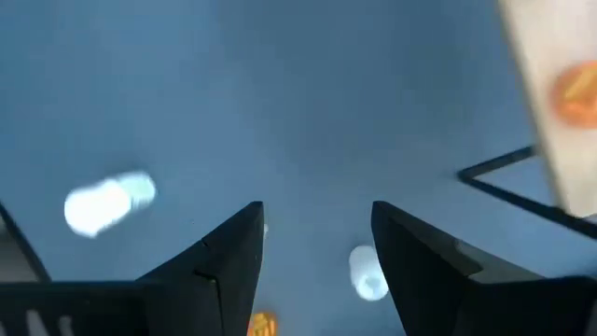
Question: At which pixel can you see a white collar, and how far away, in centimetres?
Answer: The camera can't see the white collar from here.

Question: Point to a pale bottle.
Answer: (x=106, y=203)

